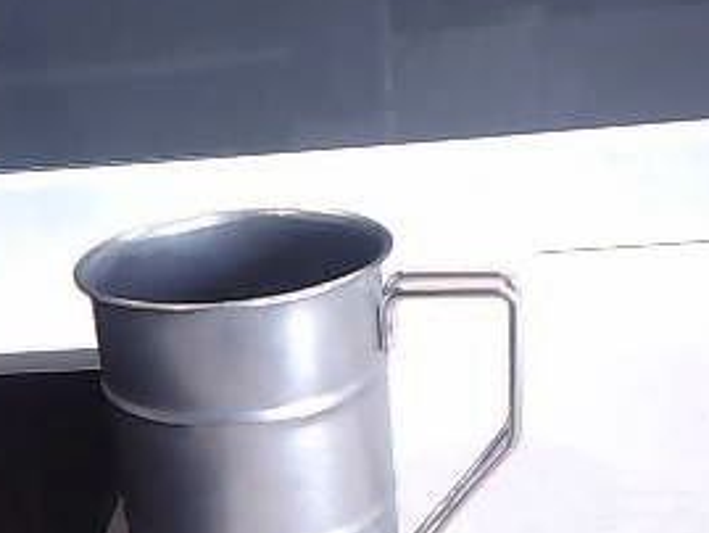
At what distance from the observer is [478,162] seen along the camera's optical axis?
588 millimetres

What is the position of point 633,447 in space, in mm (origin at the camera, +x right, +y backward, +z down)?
(93, -402, 60)

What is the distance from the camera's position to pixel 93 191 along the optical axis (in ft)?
1.954

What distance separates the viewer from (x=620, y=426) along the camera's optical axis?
1.371 feet

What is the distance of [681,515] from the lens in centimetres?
35.9

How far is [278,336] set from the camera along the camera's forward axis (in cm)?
23.4

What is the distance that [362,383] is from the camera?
248mm

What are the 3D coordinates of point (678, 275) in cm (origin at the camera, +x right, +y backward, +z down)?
(14.7, -56.0, 0.5)

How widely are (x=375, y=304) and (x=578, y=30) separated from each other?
37.8 centimetres

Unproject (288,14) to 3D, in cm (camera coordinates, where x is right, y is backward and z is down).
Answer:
(-3.2, -59.4, -12.0)

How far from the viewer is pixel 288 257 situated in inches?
11.75

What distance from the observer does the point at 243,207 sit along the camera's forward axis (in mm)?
595

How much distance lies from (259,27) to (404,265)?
0.442ft

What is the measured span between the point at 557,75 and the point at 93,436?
0.940 ft

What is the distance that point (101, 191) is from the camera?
1.954 feet

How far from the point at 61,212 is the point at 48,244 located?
1.9cm

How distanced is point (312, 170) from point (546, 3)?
134 mm

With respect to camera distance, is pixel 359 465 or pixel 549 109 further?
pixel 549 109

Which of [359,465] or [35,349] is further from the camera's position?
[35,349]

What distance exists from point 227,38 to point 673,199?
0.228m

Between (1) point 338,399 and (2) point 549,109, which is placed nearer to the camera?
(1) point 338,399
